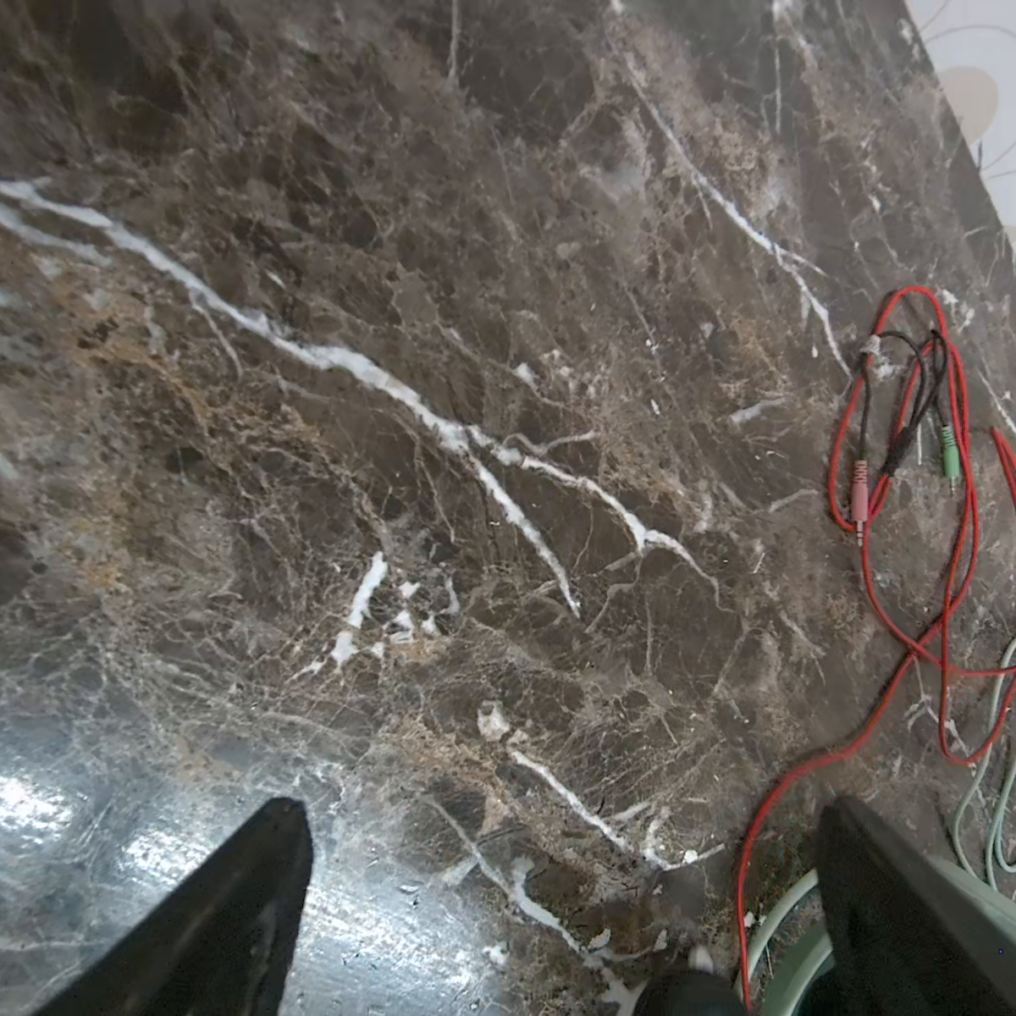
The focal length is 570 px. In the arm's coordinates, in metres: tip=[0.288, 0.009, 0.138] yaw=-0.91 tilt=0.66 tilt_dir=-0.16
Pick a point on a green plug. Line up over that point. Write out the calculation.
Green plug: pixel (948, 438)
Where the gripper would land: (374, 647)
Gap right in the picture ~ 0.384 m
Gap up in the picture ~ 0.085 m
Picture right, in the arm's axes = (cos(yaw), sin(yaw)) = (cos(-0.91), sin(-0.91)) = (0.614, -0.790)
Picture up, in the arm's axes = (-sin(yaw), cos(yaw)) = (0.790, 0.614)
Move = gap right * picture right + gap up * picture up = 0.384 * (0.614, -0.790) + 0.085 * (0.790, 0.614) = (0.303, -0.251) m
Goal = tip + move = (0.288, 0.009) + (0.303, -0.251) = (0.591, -0.242) m
Distance to move = sqrt(0.303**2 + (-0.251)**2) = 0.393 m
Lined up before moving (within 0.02 m)? 0.393 >= 0.02, so no
